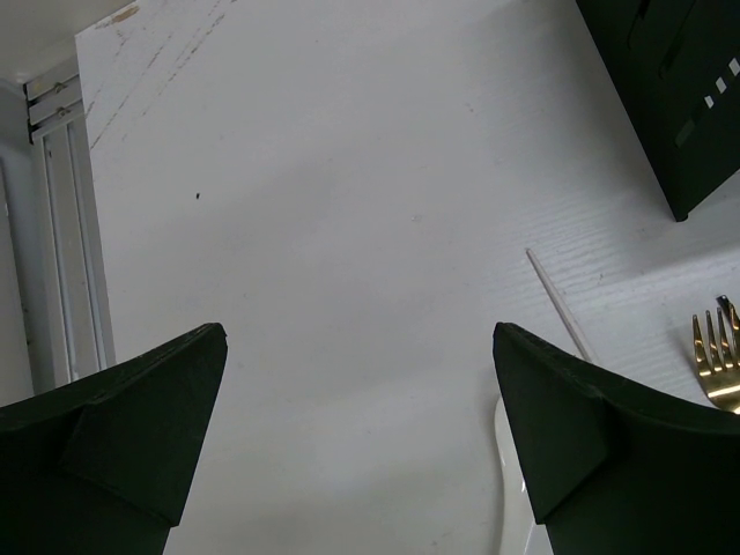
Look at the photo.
From the white chopstick @ (559, 306) to the surface at (626, 296) it is 3.6 cm.
Seen from the camera, the white chopstick @ (559, 306) lies at a depth of 26.1 cm.
Measured from the camera, the surface at (579, 200) is 26.9 cm away.
The direct distance between the surface at (507, 199) and the surface at (475, 493) works out to 17.5 cm.
When the surface at (626, 296) and the surface at (73, 54) are compared by camera distance, the farther is the surface at (73, 54).
Going straight from the surface at (579, 200) to the surface at (73, 54) covers 48.2 cm.
The depth of the surface at (431, 346) is 27.7 cm.
